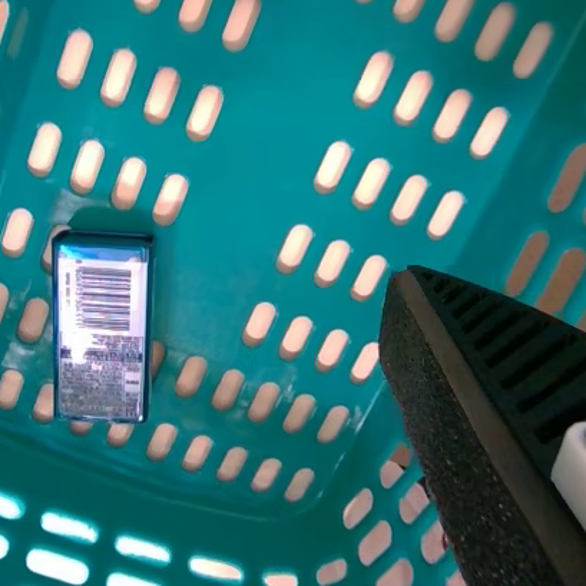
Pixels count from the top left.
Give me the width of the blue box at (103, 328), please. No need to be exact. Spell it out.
Four centimetres
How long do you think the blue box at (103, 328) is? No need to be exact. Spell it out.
Eight centimetres
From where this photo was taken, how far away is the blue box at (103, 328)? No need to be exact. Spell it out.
Twenty-two centimetres
